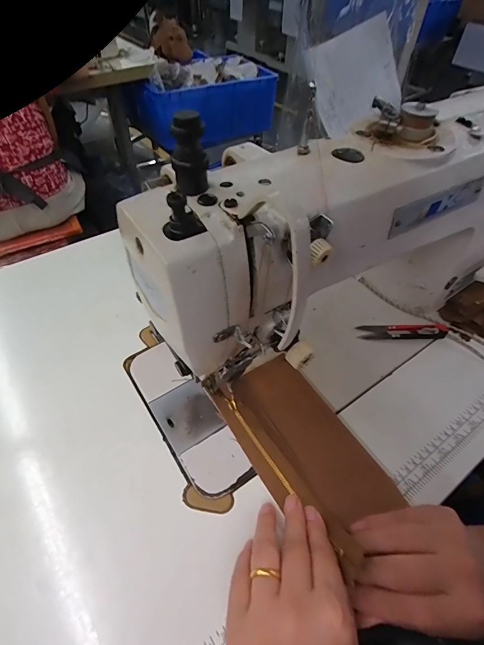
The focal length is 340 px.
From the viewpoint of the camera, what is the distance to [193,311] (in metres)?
0.192

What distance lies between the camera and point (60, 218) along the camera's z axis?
3.166ft

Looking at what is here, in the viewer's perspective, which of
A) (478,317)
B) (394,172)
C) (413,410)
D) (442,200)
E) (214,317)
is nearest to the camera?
(214,317)

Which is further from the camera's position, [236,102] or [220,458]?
[236,102]

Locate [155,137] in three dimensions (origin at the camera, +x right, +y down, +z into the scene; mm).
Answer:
(-331, -709, 1299)

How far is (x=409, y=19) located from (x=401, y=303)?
0.457 metres

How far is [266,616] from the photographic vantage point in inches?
7.95

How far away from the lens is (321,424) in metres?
0.338

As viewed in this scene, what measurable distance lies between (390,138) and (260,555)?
309 mm

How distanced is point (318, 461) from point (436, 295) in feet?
0.817

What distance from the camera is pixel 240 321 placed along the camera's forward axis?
217 mm

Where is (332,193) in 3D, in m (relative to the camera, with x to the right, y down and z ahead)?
(0.054, -0.078, 0.204)

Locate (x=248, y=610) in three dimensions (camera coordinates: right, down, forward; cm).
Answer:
(0.4, 18.1, 21.3)

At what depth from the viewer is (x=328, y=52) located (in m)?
0.531

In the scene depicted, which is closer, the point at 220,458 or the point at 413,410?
the point at 220,458

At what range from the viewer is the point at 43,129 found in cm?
85.1

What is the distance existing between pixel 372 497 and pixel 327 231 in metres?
0.237

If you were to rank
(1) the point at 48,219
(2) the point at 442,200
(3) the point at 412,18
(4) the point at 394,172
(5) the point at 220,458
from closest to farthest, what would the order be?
(4) the point at 394,172, (2) the point at 442,200, (5) the point at 220,458, (3) the point at 412,18, (1) the point at 48,219

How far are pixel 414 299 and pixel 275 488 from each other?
284mm

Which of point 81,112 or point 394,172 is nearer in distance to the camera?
point 394,172

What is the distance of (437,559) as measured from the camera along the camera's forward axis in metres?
0.232

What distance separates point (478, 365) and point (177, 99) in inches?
47.07

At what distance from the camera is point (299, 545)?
242 mm
